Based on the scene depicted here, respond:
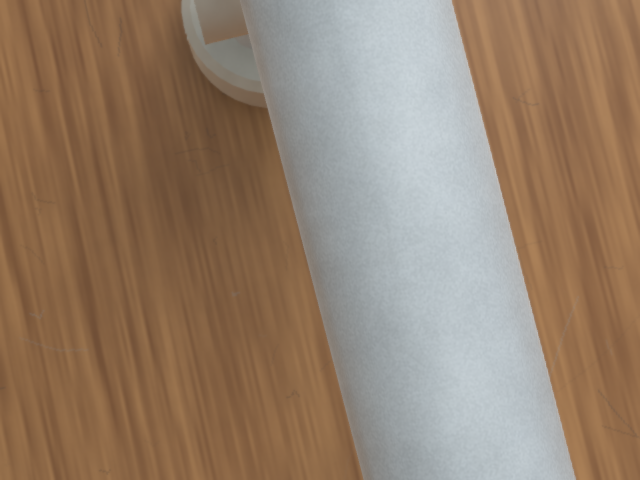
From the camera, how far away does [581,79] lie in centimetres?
78.6

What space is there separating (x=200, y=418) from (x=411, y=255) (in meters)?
0.404

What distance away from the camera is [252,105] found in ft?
2.561

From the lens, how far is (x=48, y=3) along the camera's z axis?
0.792 meters

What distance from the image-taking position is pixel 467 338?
0.373 meters

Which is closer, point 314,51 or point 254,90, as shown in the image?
point 314,51

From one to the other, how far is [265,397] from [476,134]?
1.298 feet

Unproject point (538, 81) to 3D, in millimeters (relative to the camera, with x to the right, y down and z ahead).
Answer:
(97, -70, 786)

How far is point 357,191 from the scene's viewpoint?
0.374 metres

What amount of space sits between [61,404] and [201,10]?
19.8cm

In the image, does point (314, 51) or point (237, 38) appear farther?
point (237, 38)

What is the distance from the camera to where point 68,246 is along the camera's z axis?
0.775 meters

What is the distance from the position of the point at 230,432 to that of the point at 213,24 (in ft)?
0.619

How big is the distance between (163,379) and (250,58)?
0.143 meters

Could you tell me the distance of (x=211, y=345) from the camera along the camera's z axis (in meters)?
0.768

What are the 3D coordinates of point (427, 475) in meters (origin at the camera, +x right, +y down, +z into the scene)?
(0.023, 0.050, 0.374)

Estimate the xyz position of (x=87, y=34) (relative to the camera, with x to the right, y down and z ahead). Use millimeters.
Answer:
(-104, -92, 790)

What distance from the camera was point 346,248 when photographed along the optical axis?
37.7 centimetres

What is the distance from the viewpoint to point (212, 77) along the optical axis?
0.768 m

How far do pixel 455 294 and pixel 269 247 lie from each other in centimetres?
40.5
